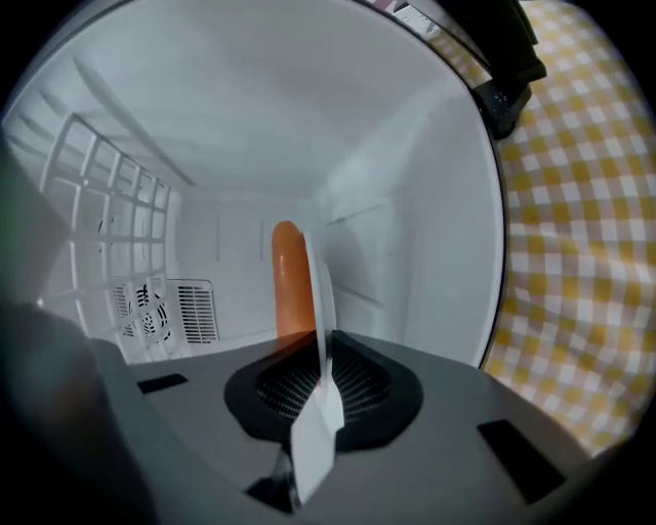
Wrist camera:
**Could you check if pixel column 187, row 267 is closer to the camera than 30 cm? Answer yes or no.**
Yes

**Could you check if the white round plate at column 320, row 307 is closer to the camera than 6 cm? Answer yes or no.**
No

**Could you check if the smooth orange sausage-shaped food at column 291, row 272 is closer to the camera than 9 cm? Answer yes or no.**
No

**Could you check if pixel column 325, row 340 is closer to the camera than 4.9 cm? Answer yes or no.**
No

**Could you check if pixel column 331, row 333 is closer to the camera than 20 cm? Answer yes or no.**
Yes

**Could you check if pixel column 358, row 363 is closer to the camera than 10 cm? Answer yes or no.**
Yes

**Estimate the distance between the camera and pixel column 240, row 313. Use centimetres.**
18.8

